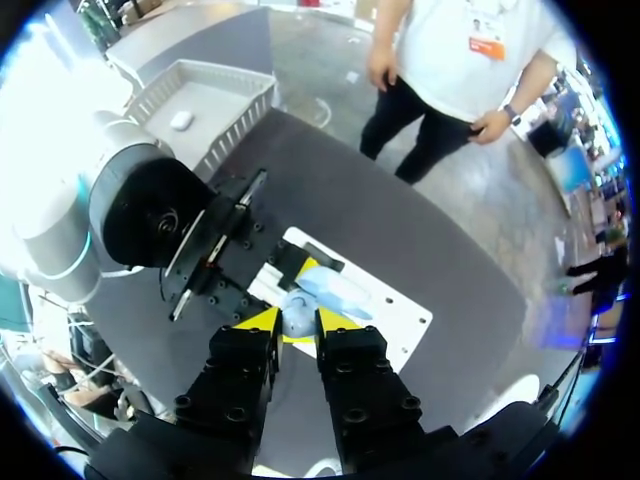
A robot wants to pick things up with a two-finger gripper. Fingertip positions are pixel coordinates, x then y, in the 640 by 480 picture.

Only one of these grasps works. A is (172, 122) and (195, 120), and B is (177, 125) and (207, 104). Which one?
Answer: A

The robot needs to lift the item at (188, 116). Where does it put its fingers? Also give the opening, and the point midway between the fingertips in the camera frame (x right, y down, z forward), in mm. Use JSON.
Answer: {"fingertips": [[174, 136], [192, 110]], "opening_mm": 78, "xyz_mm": [-278, -249, 370]}

